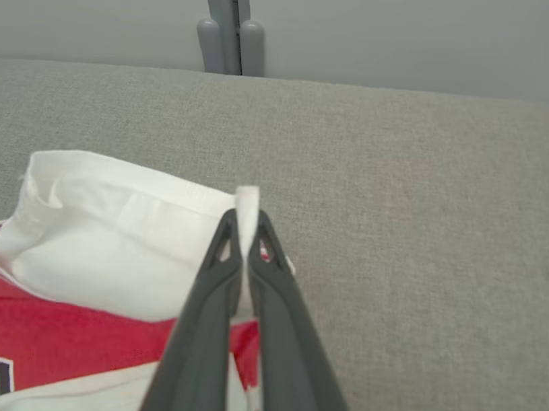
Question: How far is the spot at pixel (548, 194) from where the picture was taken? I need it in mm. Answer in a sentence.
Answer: Relative to the camera, the spot at pixel (548, 194) sits at a depth of 225 mm.

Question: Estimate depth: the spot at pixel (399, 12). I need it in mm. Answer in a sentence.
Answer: Along the camera's viewing axis, the spot at pixel (399, 12) is 455 mm out.

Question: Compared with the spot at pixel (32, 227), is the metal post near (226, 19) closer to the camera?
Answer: No

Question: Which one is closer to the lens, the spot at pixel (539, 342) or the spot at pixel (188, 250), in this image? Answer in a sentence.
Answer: Comparing the spot at pixel (539, 342) and the spot at pixel (188, 250), the smaller distance from the camera belongs to the spot at pixel (188, 250).

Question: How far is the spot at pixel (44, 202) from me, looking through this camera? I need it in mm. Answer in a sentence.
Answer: From the lens, the spot at pixel (44, 202) is about 118 mm away.

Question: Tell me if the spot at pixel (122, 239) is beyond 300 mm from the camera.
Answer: No

